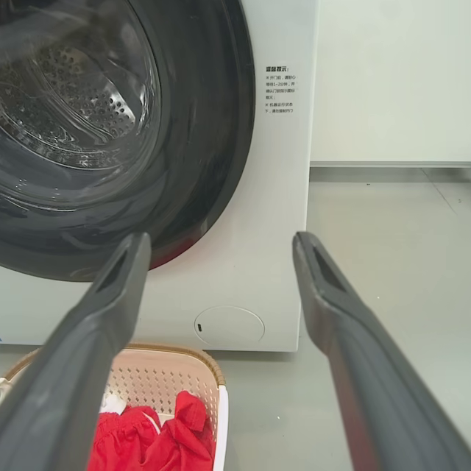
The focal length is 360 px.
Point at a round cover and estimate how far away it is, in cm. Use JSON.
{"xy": [228, 325], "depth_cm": 55.7}
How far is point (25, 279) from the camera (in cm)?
52.6
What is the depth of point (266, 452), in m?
0.502
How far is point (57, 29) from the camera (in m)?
0.381
